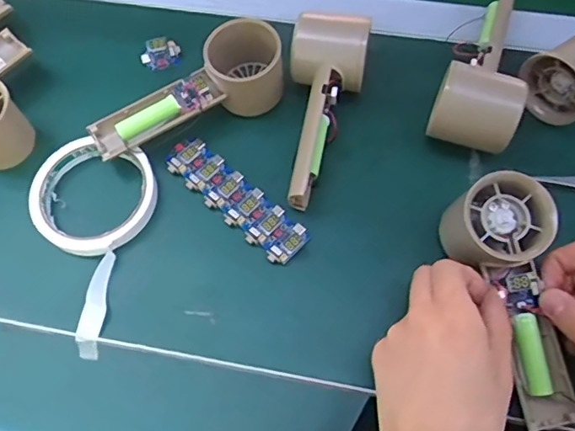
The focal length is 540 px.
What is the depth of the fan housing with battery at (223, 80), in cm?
42.2
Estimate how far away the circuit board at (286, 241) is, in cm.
38.5
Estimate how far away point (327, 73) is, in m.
0.384
